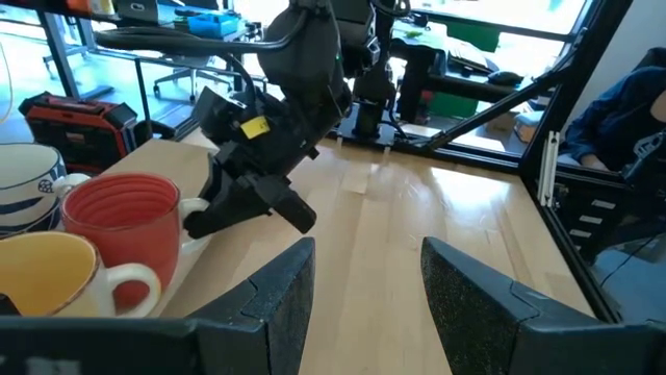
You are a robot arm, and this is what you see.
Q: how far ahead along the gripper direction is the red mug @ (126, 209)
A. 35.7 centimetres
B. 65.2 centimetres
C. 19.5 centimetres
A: C
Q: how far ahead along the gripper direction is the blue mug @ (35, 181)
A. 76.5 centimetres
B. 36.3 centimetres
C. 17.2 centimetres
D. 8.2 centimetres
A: C
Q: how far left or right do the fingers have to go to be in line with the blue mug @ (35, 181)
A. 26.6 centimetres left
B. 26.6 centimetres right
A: A
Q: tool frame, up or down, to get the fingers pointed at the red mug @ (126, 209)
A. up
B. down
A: B
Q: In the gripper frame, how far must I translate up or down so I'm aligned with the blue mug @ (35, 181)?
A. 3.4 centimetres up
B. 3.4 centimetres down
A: B
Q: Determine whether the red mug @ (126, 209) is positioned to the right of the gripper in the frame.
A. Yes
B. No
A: B
